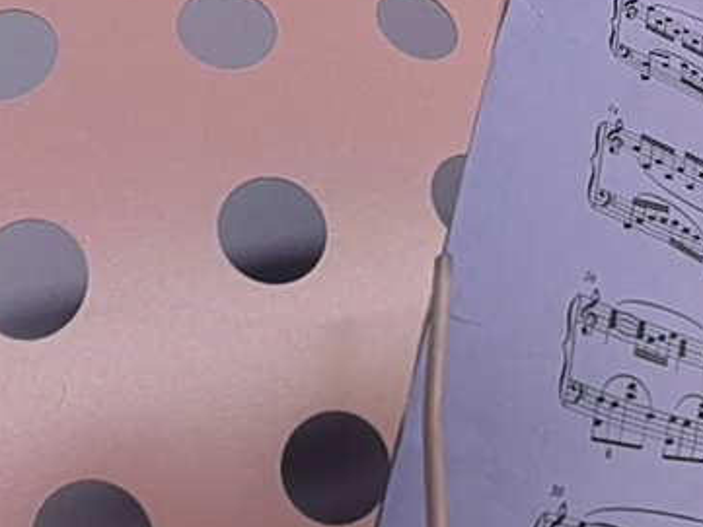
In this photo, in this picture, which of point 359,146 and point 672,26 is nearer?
point 359,146

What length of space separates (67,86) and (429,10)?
84mm

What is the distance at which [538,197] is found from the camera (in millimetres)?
144

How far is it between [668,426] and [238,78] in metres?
0.118

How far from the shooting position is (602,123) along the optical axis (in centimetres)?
15.1

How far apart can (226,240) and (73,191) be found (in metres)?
0.030

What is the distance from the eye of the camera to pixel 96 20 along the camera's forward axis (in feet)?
0.398

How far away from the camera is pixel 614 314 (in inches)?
5.45

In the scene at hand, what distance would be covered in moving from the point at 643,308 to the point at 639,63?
0.066 metres

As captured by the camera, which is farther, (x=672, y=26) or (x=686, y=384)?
(x=672, y=26)

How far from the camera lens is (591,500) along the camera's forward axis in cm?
12.5

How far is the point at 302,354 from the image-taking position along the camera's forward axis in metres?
0.119

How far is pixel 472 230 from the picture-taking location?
138 millimetres

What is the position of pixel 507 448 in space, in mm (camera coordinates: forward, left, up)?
(125, -30, -36)

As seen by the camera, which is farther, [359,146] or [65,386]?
[359,146]

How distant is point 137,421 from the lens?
107 mm

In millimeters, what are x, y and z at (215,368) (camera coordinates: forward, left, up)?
(114, 24, -18)

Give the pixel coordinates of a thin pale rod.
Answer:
(437, 461)
